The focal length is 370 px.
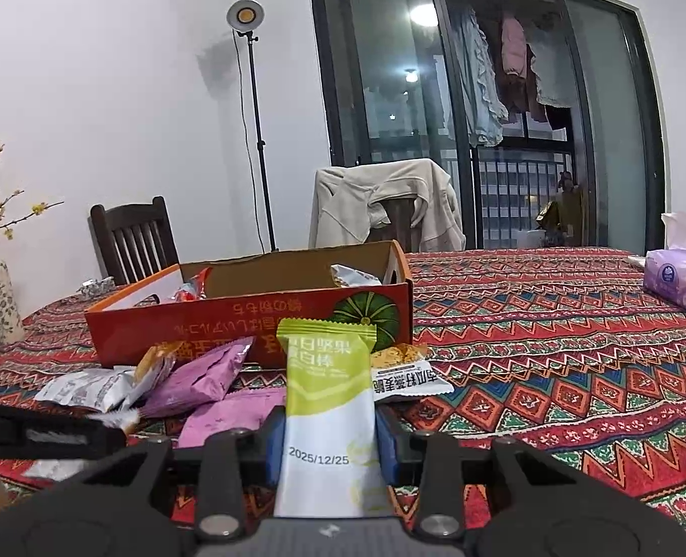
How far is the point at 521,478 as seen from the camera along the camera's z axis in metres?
0.064

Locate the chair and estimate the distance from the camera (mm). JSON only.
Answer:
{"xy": [137, 238], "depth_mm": 1109}

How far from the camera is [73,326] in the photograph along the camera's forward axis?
53.6cm

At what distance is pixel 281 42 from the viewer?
5.893 ft

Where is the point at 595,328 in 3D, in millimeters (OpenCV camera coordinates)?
(266, 44, 328)

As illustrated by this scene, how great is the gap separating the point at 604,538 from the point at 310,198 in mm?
2038

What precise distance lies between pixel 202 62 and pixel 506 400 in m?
2.127

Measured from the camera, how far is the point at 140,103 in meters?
1.168

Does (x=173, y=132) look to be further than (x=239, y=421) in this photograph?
Yes

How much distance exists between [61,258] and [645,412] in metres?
1.134

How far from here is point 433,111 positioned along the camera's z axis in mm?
2058

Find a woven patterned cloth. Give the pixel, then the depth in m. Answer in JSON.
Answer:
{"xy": [557, 366], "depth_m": 0.270}

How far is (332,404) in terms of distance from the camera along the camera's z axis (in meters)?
0.133

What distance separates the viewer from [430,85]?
201.9 cm

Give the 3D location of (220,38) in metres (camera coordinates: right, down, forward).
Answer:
(-0.679, -1.419, 1.760)

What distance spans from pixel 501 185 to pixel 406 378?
394.6 cm

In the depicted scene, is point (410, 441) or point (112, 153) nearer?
point (410, 441)

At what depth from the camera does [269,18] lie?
1.736 m
